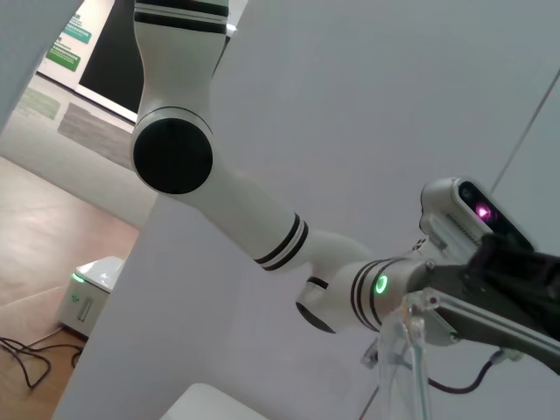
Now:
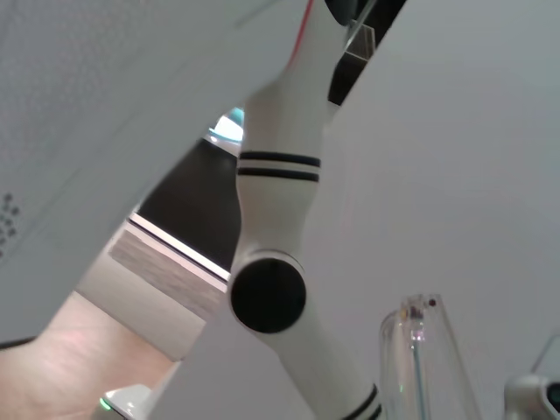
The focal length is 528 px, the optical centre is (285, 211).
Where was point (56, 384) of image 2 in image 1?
[26, 264]
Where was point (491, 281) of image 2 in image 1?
[438, 127]
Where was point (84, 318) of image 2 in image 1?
[43, 198]
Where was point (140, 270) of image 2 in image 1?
[94, 145]
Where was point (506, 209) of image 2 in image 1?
[454, 50]
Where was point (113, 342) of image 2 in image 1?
[78, 219]
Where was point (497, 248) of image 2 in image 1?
[445, 92]
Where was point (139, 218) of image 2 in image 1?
[83, 89]
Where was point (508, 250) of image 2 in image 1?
[456, 94]
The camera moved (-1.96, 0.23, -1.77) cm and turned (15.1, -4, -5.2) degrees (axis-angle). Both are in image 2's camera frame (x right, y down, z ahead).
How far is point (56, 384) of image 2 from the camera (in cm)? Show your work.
In image 1: (26, 264)
Lens distortion: small
Without the rotation = (26, 264) rotated by (-15.1, 4, 5.2) degrees = (47, 384)
Parallax in x = 47 − 56 = -9 px, too small to triangulate
Estimated depth ≈ 185.5 cm
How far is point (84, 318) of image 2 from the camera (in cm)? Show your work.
In image 1: (43, 198)
Lens distortion: small
Without the rotation = (43, 198) rotated by (-15.1, 4, 5.2) degrees = (77, 317)
Parallax in x = 77 − 84 = -7 px, too small to triangulate
Estimated depth ≈ 256.2 cm
